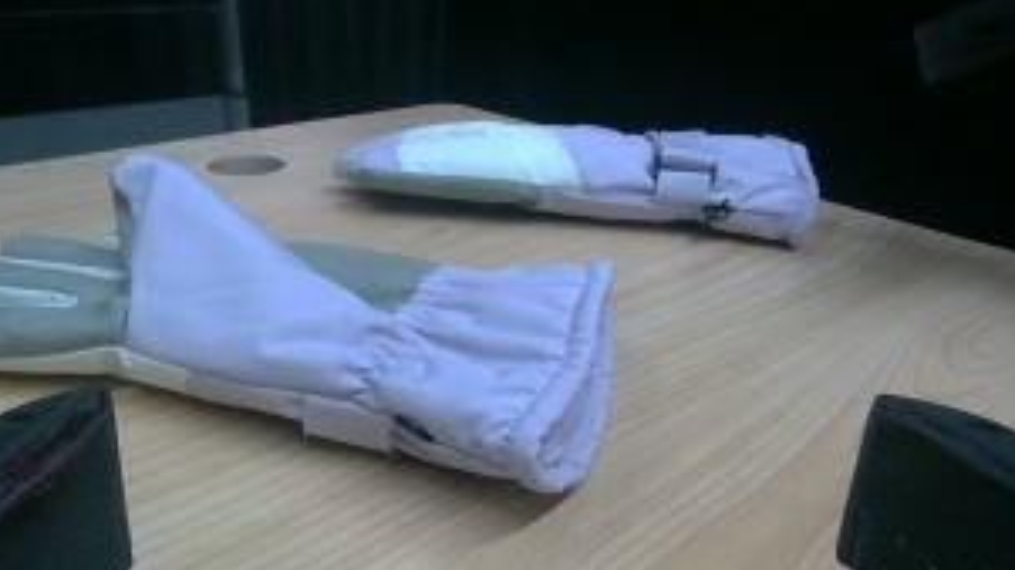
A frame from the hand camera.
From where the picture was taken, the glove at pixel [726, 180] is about 37 centimeters away.
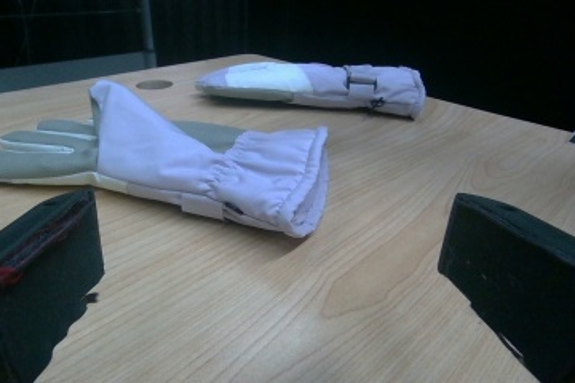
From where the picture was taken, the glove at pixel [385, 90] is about 37 centimeters away.
